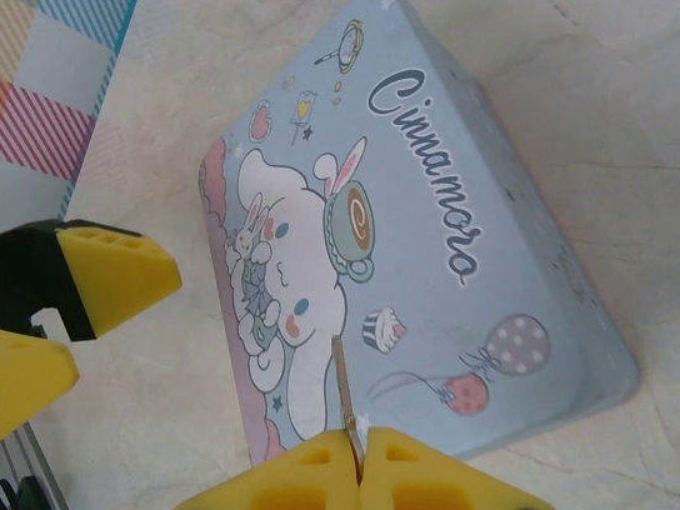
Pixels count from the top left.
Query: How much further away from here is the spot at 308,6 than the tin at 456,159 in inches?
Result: Around 7.8 inches
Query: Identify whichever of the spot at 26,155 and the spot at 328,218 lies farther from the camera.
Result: The spot at 26,155
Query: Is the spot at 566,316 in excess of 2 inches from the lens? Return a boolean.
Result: True
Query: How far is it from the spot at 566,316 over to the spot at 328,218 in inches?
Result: Around 3.6 inches
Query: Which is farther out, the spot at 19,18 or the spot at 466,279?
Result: The spot at 19,18
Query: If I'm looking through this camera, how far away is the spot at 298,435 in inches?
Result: Around 6.7 inches
